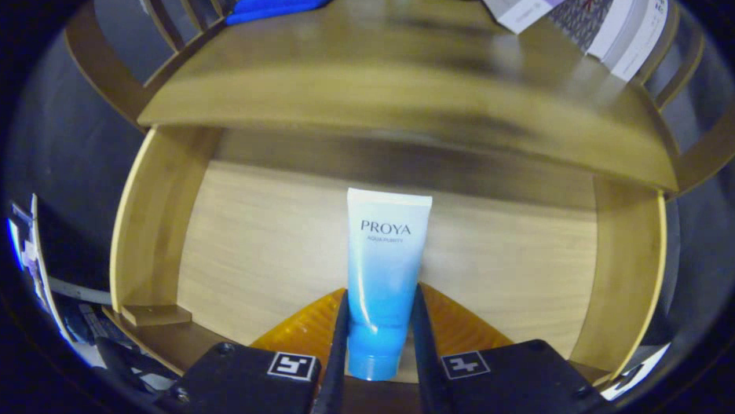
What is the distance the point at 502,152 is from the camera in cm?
12.8

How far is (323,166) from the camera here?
0.26 meters

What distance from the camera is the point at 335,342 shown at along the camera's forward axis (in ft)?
0.28

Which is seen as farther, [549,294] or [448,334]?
[549,294]

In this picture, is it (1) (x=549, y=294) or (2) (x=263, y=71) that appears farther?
(1) (x=549, y=294)

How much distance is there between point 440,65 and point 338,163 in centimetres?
15.4

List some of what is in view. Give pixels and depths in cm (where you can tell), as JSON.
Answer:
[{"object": "folded blue cloth", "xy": [287, 1]}, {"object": "open wooden drawer", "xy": [154, 233]}, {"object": "white-to-blue cosmetic tube", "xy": [384, 272], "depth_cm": 11.8}]

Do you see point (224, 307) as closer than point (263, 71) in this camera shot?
No

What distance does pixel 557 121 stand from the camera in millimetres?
127

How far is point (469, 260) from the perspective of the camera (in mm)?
219

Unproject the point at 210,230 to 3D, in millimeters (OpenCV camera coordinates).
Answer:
(-178, 34, 246)

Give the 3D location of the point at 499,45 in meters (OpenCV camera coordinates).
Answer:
(0.118, -0.166, 0.158)

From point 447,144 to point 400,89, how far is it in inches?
2.10

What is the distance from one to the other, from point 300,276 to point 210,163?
194 millimetres

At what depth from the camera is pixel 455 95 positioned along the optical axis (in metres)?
0.14

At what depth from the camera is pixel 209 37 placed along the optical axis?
190 millimetres

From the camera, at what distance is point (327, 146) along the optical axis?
0.27 m

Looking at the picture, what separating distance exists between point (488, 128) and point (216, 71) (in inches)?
9.53
